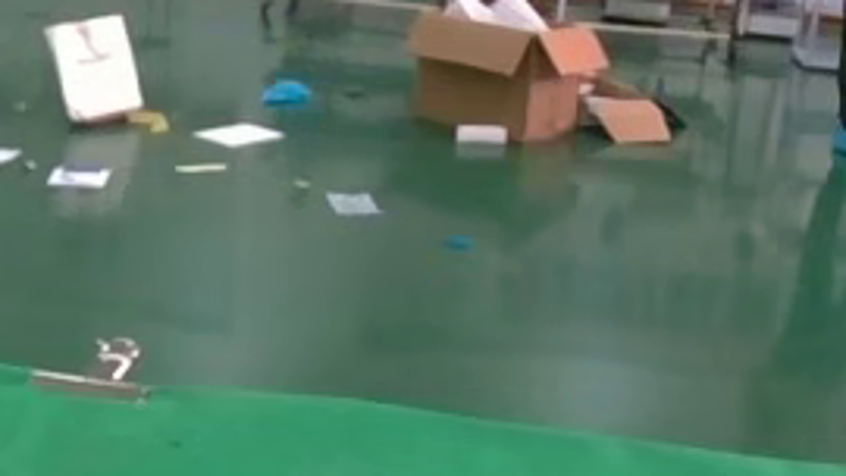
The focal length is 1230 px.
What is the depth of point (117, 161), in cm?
381.6
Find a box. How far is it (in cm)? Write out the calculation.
Location: (480, 76)
Endpoints: (417, 68), (579, 86)
Size in the image = sqrt((579 - 417)^2 + (86 - 68)^2) = 163 px
Real size ≈ 58.0 cm
Distance from the camera = focal length * real size / size in the image = 1230 * 58.0 / 163 = 437.7 cm
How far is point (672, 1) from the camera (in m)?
6.114
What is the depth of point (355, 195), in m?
3.717
